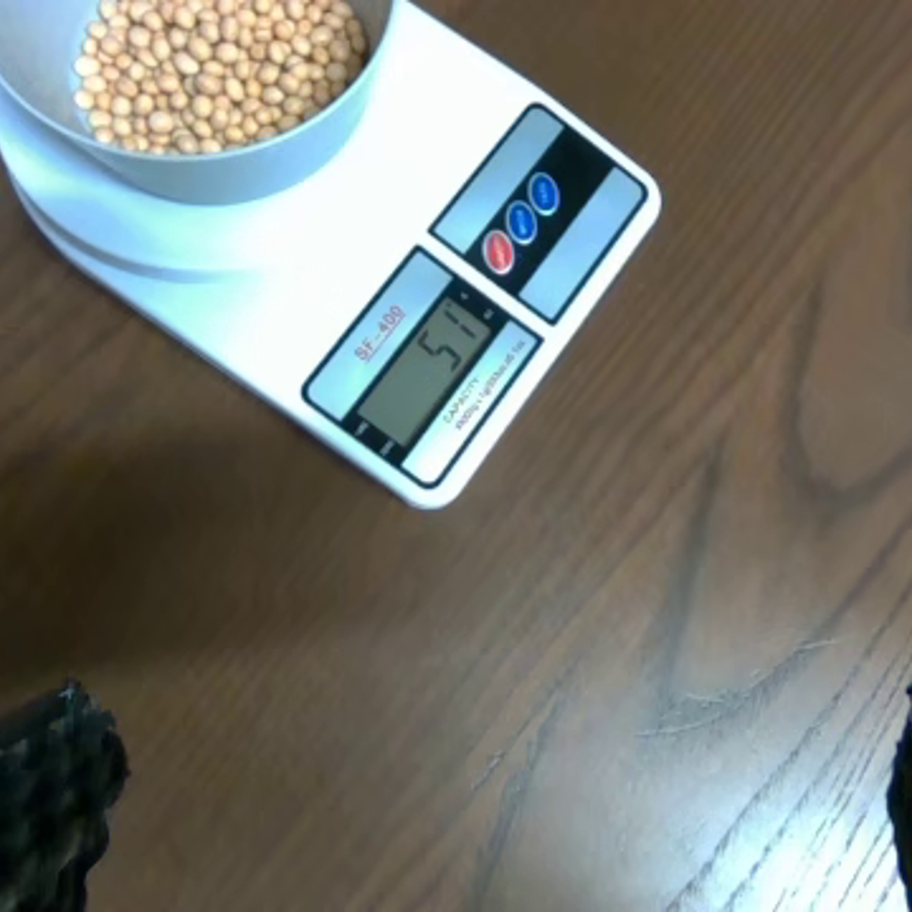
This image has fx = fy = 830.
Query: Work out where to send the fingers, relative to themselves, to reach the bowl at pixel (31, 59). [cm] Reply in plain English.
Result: 13.9 centimetres to the left, 7.2 centimetres up and 19.0 centimetres forward, relative to the hand.
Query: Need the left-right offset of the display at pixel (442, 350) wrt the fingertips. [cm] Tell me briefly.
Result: 2.5 centimetres to the left, roughly.
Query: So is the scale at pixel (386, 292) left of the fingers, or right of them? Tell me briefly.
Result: Left!
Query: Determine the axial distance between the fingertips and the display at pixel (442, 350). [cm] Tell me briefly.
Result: 19.8 centimetres ahead.
